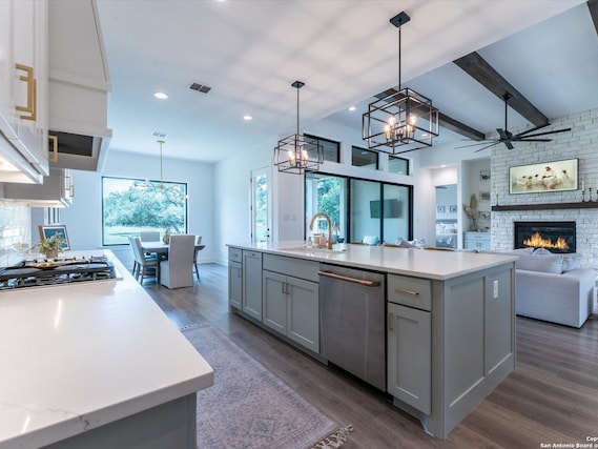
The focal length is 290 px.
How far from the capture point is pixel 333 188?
6.58 meters

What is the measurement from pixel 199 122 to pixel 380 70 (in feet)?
10.3

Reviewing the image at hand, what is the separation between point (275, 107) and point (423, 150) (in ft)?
19.2

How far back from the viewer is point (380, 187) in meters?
7.52

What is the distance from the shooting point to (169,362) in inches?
25.8

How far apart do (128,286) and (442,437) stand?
1.86 metres

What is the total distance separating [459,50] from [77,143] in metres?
3.27

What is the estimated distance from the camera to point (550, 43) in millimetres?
3548

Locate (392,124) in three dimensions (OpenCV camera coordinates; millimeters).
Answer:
(763, -816, 2393)

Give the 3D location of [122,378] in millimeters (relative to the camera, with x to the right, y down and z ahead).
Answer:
(-361, 314, 587)

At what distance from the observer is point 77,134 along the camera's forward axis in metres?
1.24

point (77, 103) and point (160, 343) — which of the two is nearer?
point (160, 343)

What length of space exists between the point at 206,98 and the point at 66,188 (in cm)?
211

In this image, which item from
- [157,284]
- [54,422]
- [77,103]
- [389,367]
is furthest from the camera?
[157,284]

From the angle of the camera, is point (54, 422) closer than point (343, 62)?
Yes

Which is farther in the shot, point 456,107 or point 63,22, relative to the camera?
point 456,107

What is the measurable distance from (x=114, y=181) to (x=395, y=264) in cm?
716

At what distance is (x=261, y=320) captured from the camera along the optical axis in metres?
3.08

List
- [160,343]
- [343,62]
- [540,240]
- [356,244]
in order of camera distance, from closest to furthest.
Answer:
[160,343]
[343,62]
[356,244]
[540,240]

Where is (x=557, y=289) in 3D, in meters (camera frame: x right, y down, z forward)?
(2.84, 0.72, 3.25)

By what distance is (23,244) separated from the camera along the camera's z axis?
2.36 m

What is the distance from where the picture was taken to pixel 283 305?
2.77 metres

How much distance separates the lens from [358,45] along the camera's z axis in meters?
2.81
